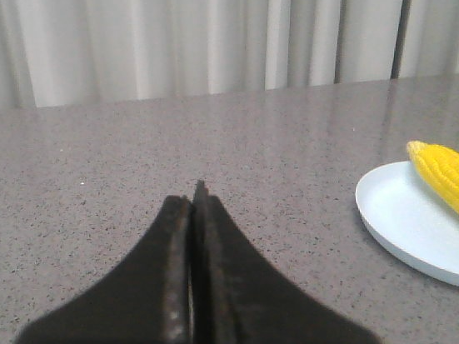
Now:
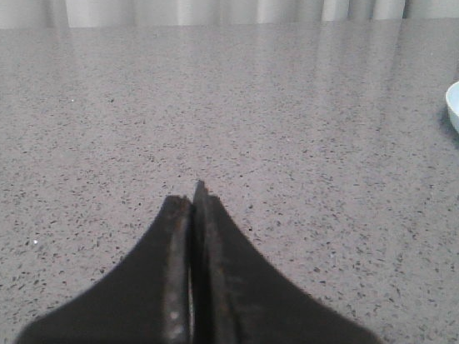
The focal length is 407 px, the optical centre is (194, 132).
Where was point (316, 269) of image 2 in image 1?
out of view
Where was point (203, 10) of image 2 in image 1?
[160, 85]
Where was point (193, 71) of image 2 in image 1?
[153, 159]
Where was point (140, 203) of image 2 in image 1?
hidden
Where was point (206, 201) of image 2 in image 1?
on the gripper
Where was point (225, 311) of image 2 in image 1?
on the gripper
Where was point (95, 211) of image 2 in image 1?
hidden
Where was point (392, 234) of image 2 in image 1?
hidden
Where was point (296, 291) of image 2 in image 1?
on the gripper
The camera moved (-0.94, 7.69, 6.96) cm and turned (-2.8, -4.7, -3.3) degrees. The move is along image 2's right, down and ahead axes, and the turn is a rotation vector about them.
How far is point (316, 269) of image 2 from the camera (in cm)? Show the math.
In image 1: out of view, so can't triangulate
Depth ≈ 19.5 cm
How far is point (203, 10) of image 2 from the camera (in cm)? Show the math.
In image 1: (160, 85)
Lens distortion: small
Corrected for the turn = (160, 85) rotated by (2.8, 4.7, 3.3) degrees = (197, 64)
Parallax in y = 64 - 10 = 54 px
Pixels from centre = 64 - 132 = -68 px
Depth = (focal length · move down - pixels from centre · move ahead) / parallax = (407 · 7.69 - (-68) · 6.96) / 54 = (3129.83 - (-473.28)) / 54 = 3603.11 / 54 = 66.7 cm
